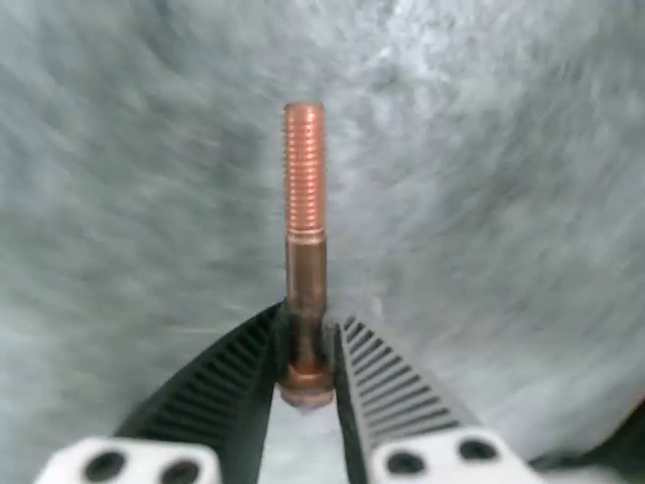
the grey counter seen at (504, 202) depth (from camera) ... 131 millimeters
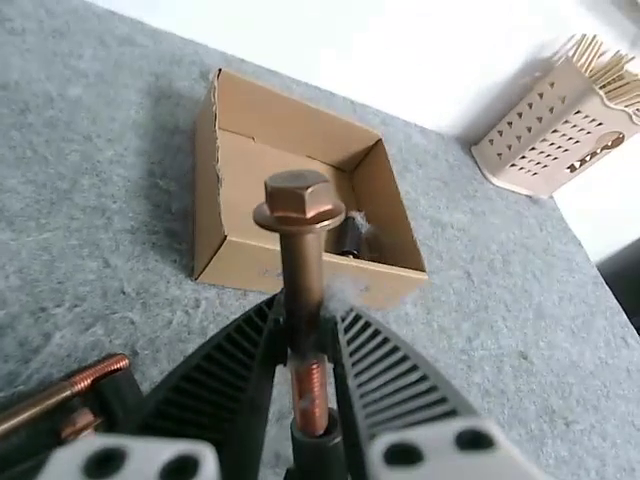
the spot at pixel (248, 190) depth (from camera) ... 346 millimeters
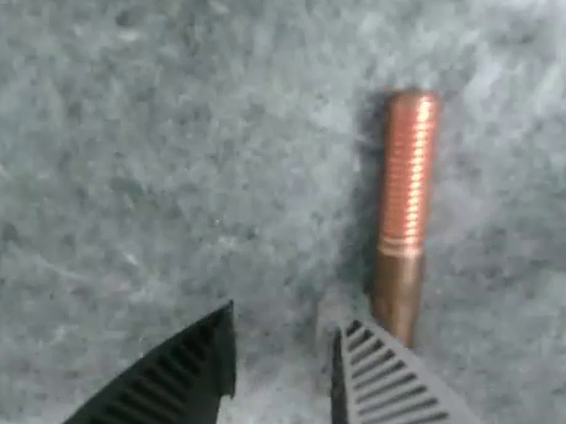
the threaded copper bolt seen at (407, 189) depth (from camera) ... 102 millimeters
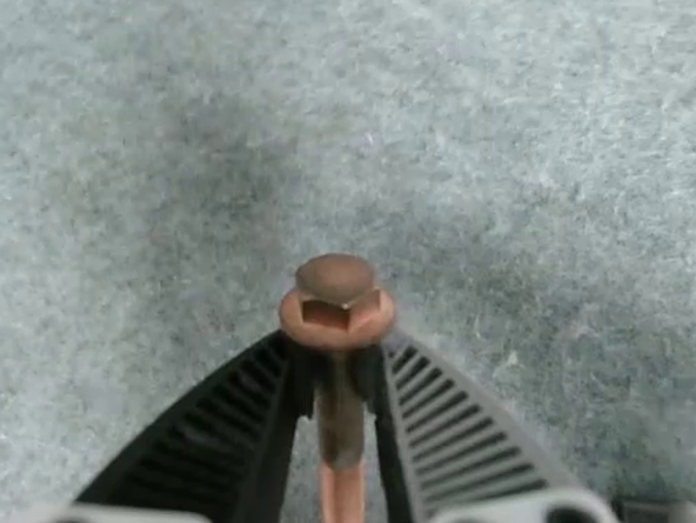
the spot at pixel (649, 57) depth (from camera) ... 309 millimeters
